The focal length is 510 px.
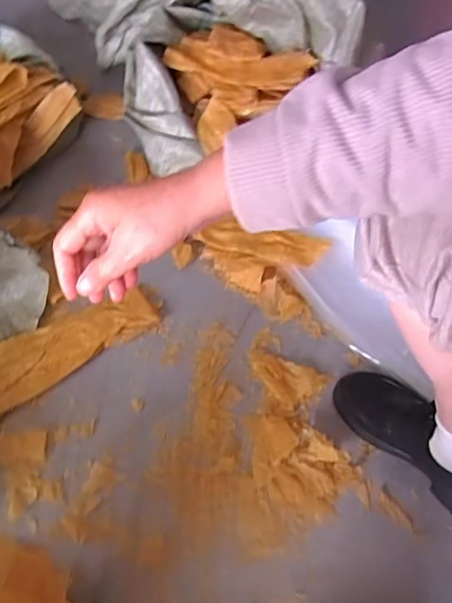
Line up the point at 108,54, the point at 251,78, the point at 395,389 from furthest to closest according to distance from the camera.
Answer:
the point at 108,54 > the point at 251,78 > the point at 395,389

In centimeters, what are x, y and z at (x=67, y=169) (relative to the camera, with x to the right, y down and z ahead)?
(-31.4, -25.1, 99.5)

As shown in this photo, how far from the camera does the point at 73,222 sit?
0.379 m

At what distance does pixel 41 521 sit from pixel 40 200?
608 millimetres

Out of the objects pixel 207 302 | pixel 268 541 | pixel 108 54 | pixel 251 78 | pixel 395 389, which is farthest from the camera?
pixel 108 54

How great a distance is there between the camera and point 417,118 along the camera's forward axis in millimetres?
317

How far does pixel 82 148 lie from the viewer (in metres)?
1.007

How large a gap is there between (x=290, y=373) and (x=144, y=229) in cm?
45.1

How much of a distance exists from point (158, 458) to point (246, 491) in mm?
126

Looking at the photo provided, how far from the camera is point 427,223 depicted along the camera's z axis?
38.6 cm

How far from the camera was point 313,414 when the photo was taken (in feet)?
2.407

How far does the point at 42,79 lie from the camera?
982 millimetres

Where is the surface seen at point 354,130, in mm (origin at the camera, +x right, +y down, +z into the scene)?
(76, -102, 328)

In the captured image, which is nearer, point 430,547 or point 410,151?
point 410,151

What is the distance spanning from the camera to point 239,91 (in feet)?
2.978

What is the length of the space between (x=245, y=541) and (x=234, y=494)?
58mm

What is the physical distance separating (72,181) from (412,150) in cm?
80.8

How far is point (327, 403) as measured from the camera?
0.750 meters

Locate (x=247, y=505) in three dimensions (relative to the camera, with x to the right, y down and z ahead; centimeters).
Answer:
(2.4, 26.5, 64.6)

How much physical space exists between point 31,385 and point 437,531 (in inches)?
22.90

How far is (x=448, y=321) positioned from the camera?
381 mm

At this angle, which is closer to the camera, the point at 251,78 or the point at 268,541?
the point at 268,541

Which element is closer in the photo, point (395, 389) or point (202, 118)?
point (395, 389)
